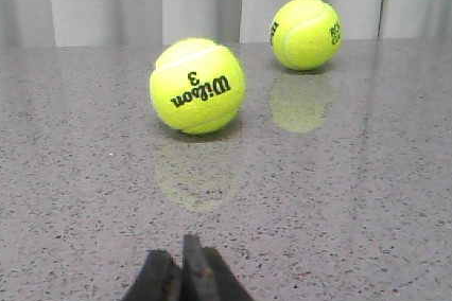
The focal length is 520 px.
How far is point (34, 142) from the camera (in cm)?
40.0
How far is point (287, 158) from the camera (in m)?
0.350
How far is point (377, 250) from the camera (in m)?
0.252
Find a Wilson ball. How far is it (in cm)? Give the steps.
Position in the image: (197, 86)
Opposite edges: (197, 38), (197, 134)
Apparent size = 134 − 38 = 96 px
True size ≈ 6.9 cm
Distance = focal length × true size / apparent size = 520 × 6.9 / 96 = 37.4 cm
